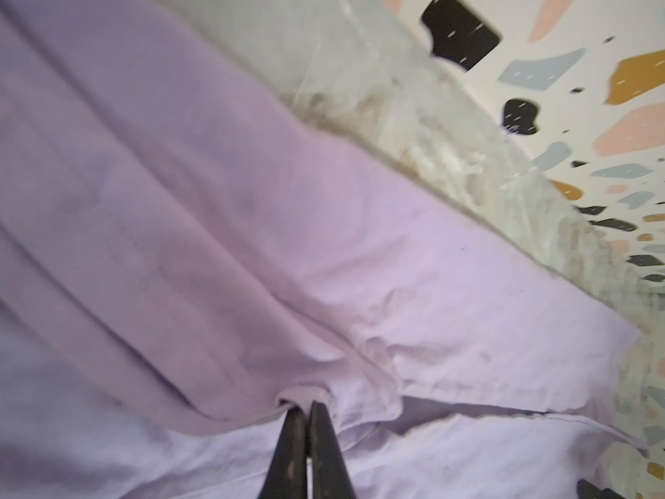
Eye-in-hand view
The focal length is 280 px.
Depth estimate for the spot at pixel 398,356, please.
A. 4.3 inches
B. 6.5 inches
B.
Which of the spot at pixel 374,311 and the spot at pixel 600,332 is the camera farther from?
A. the spot at pixel 374,311
B. the spot at pixel 600,332
B.
From this vantage point, how far off is the spot at pixel 320,463?
A. 1.3 inches
B. 1.8 inches
C. 2.6 inches
C.
Tell me the distance between the camera and the spot at pixel 394,391.
A. 6.2 inches
B. 12.3 inches
A.
Is the spot at pixel 128,366 located more distant from the camera compared to the spot at pixel 366,448?
A. No
B. Yes
A.
